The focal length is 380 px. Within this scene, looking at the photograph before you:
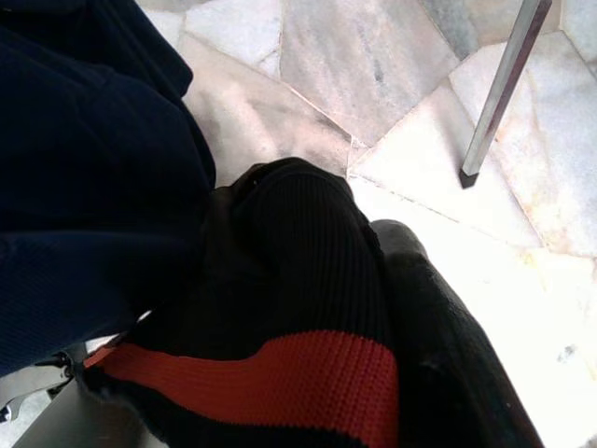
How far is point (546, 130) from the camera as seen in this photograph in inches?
26.82

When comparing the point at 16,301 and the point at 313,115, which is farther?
the point at 313,115

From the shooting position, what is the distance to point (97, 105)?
10.4cm

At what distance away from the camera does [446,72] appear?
667mm

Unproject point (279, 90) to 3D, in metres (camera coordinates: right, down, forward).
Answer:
(-0.035, -0.225, 0.646)

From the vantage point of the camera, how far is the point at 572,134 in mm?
685

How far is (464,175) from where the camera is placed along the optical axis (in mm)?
660

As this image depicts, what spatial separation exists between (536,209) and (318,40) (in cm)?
48.9

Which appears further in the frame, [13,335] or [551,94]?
[551,94]

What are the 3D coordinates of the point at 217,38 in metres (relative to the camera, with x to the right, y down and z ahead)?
(-0.139, -0.310, 0.639)

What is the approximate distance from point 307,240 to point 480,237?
68.4 cm

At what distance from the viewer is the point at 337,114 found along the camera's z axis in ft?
2.14

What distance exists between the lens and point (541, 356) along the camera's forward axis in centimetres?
68.4

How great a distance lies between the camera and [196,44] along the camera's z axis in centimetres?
63.6

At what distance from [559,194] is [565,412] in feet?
1.29

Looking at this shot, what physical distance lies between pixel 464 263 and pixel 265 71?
48.0 cm

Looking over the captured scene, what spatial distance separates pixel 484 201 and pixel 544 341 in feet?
0.91

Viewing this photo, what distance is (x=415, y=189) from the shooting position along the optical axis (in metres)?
0.66

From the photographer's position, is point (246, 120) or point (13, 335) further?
point (246, 120)

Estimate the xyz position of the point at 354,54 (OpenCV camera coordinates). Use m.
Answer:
(0.094, -0.290, 0.655)

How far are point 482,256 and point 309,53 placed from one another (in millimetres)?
466
